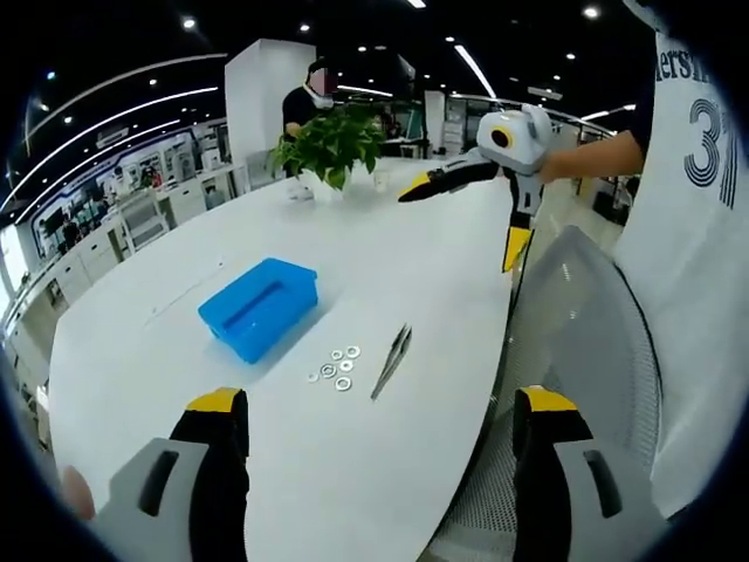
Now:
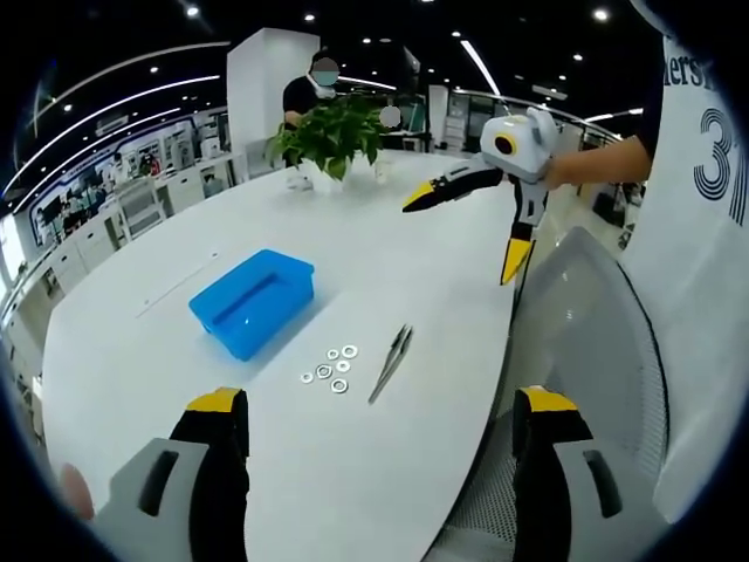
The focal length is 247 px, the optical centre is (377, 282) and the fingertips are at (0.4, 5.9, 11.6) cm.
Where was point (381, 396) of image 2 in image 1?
[383, 393]
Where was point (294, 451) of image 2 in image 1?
[299, 448]
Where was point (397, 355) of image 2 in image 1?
[397, 354]
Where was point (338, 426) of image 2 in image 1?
[342, 423]
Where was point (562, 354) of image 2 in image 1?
[560, 351]
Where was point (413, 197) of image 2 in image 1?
[409, 188]
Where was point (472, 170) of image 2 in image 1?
[468, 163]
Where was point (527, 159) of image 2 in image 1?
[522, 152]
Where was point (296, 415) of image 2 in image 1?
[301, 413]
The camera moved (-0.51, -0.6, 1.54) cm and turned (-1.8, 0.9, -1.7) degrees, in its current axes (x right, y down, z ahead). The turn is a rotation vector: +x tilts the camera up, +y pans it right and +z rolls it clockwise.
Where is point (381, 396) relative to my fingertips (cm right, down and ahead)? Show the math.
In image 1: (383, 393)
Lens distortion: small
Without the rotation = (383, 393) rotated by (1.8, -0.9, 1.7) degrees = (376, 384)
Disparity in y = 384 - 396 = -12 px
Pixels from centre = 384 - 282 = 102 px
Depth = (focal length · move down - pixels from centre · move ahead) / disparity = (247 · (-0.6) - 102 · 1.54) / (-12) = (-148.2 - 157.08) / (-12) = -305.28 / (-12) = 25.4 cm
Right of the camera ≈ 0.4 cm
Down from the camera ≈ 12.6 cm
From the fingertips = (right, down, depth) - fingertips = (0.4, 12.6, 25.4) - (0.4, 5.9, 11.6) = (0.0, 6.7, 13.8) cm
Would the fingertips close on that exact spot? no
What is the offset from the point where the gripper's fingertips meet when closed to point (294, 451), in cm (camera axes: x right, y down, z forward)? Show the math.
In image 1: (299, 448)
Lens distortion: too large to triangulate
Depth ≈ 19.0 cm
Right of the camera ≈ -8.2 cm
Down from the camera ≈ 16.5 cm
From the fingertips = (right, down, depth) - fingertips = (-8.2, 16.5, 19.0) - (0.4, 5.9, 11.6) = (-8.6, 10.6, 7.4) cm
Would the fingertips close on that exact spot? no
